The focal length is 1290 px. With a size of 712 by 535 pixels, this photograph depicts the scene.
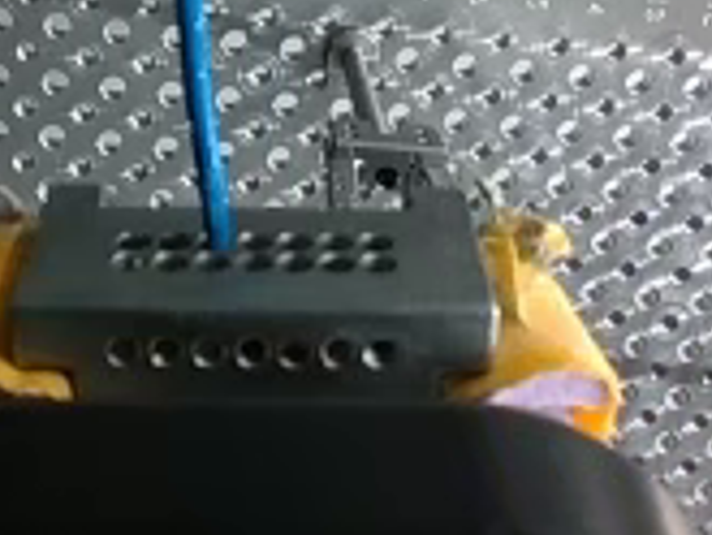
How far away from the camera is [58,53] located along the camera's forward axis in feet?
1.41

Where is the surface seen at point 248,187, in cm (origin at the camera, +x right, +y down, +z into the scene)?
(-3.9, -2.9, 46.0)

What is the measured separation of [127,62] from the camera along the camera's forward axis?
43.4 centimetres

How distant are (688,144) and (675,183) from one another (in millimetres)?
15

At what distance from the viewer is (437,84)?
449 mm

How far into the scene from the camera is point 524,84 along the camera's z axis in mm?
450

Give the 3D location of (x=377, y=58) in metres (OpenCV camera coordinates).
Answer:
(0.007, -0.072, 0.441)

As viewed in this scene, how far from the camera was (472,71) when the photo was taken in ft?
1.47

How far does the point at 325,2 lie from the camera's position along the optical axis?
431mm

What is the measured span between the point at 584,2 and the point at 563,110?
0.04m

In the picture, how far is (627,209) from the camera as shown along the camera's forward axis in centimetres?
47.3

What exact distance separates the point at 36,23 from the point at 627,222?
22.1cm

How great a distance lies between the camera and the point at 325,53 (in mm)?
439

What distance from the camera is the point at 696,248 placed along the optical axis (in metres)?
0.48

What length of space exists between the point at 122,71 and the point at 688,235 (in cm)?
21.1

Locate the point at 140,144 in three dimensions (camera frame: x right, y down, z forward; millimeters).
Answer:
(-76, -43, 447)
